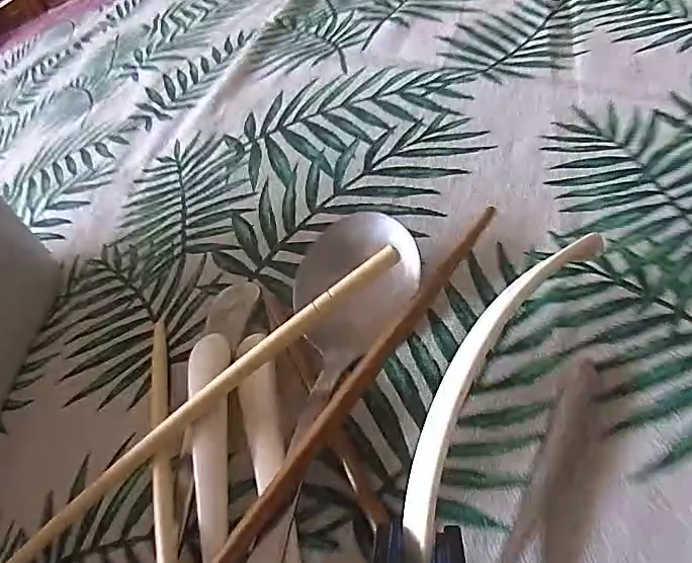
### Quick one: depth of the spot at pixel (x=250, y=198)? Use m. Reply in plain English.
Depth: 0.271 m.

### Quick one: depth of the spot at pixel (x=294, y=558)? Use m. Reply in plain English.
Depth: 0.150 m.

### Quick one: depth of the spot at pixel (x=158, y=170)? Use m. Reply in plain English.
Depth: 0.318 m.

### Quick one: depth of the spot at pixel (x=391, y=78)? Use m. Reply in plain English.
Depth: 0.300 m.

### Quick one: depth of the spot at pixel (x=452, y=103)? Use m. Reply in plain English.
Depth: 0.269 m.

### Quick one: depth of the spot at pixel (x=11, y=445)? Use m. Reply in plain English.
Depth: 0.227 m.

